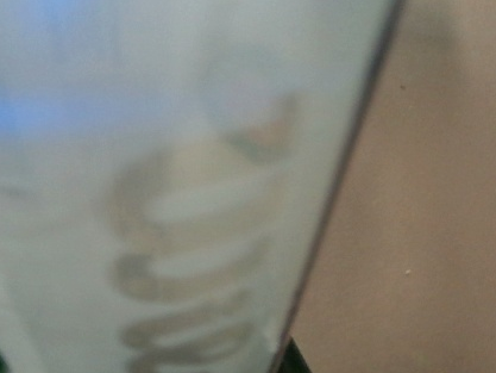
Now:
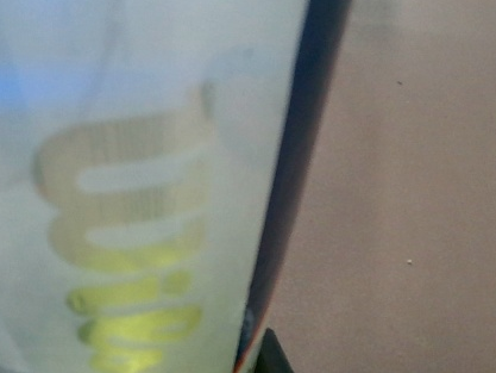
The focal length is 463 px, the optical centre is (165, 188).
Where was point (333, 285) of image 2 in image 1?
[329, 295]
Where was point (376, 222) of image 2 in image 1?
[375, 230]
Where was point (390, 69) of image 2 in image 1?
[394, 73]
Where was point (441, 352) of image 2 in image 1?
[438, 367]
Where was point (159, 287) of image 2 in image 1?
moved
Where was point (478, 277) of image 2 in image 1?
[478, 290]
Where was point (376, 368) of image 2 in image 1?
out of view
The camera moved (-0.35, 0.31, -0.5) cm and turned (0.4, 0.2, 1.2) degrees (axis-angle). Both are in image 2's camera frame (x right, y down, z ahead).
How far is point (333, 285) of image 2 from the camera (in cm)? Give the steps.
Same point in image 1: (329, 295)
Lens distortion: small
Corrected for the turn = (329, 295) rotated by (-0.4, -0.2, -1.2) degrees = (330, 295)
Shift in y = 295 - 285 = 10 px
Pixels from centre = 295 - 188 = 107 px
Depth = (focal length × move down - pixels from centre × move ahead) / shift = (463 × 0.31 - 107 × (-0.5)) / 10 = (143.53 - (-53.5)) / 10 = 197.03 / 10 = 19.7 cm
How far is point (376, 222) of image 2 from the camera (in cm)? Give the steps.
Same point in image 1: (375, 230)
Lens distortion: small
Corrected for the turn = (375, 230) rotated by (-0.4, -0.2, -1.2) degrees = (374, 229)
Shift in y = 229 - 222 = 7 px, too small to triangulate
Estimated depth ≈ 23.0 cm
